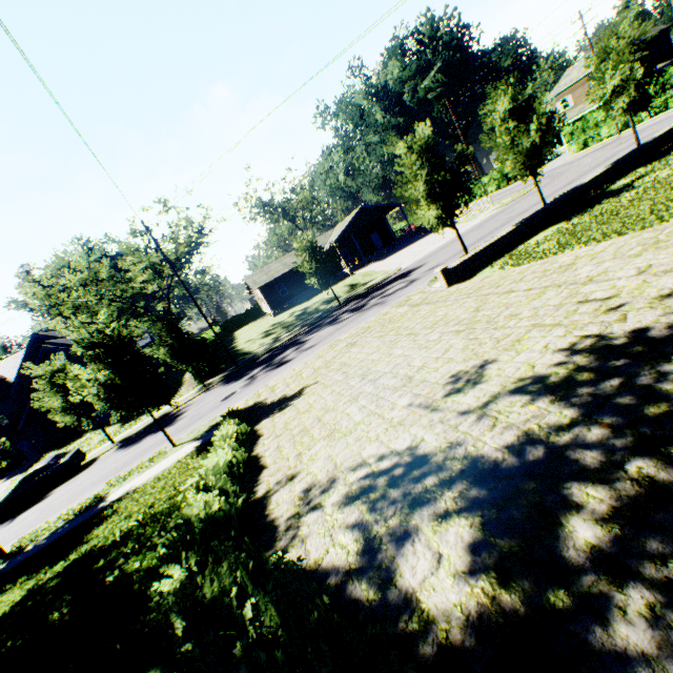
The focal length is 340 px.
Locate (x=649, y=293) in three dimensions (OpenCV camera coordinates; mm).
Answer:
(4503, -613, 4844)

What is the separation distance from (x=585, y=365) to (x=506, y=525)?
8.01ft

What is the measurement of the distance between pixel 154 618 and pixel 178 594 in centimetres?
71

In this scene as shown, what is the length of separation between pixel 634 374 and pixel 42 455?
45.0 m

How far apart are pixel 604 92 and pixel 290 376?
2468cm

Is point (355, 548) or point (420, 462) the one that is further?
point (420, 462)

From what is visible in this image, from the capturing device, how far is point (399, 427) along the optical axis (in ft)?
17.4

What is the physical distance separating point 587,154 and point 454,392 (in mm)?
42668

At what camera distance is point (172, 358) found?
23.5 meters

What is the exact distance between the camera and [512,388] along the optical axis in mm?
4523

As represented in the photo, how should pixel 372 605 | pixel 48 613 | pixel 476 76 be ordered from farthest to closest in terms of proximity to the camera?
pixel 476 76
pixel 48 613
pixel 372 605

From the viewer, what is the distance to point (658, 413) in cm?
307

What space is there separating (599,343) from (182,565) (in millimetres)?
5866

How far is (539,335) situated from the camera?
217 inches

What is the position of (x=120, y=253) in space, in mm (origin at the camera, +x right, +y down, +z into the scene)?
(-49208, -18797, 76625)

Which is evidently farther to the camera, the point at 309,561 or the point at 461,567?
the point at 309,561

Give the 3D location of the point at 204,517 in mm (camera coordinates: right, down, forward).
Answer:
(-1766, 2428, 4504)

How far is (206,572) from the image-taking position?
3.10 metres

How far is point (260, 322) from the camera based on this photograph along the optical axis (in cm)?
5050

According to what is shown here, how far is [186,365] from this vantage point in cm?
2375

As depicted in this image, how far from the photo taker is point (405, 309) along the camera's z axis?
50.4 feet

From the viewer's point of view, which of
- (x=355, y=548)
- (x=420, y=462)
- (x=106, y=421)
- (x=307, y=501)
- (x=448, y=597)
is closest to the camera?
(x=448, y=597)

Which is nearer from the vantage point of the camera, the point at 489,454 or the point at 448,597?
the point at 448,597
